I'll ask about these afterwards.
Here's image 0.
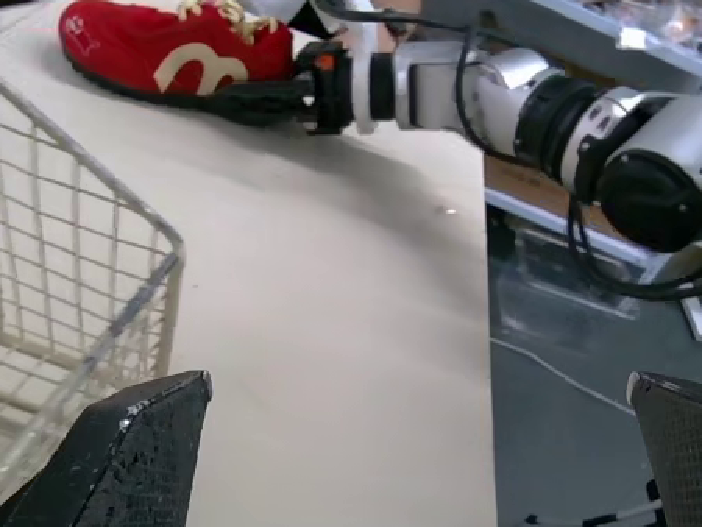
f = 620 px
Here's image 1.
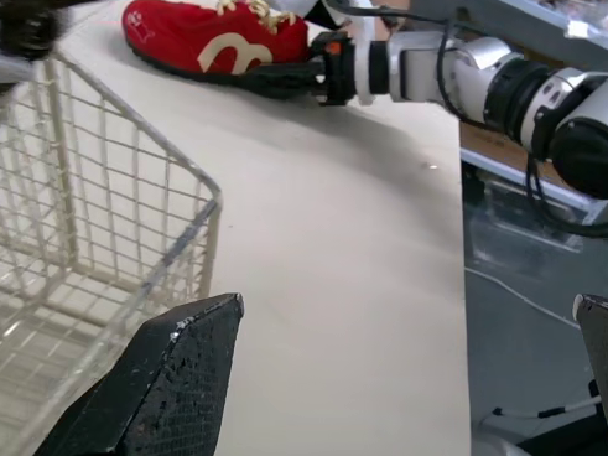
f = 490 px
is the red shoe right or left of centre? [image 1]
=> Left.
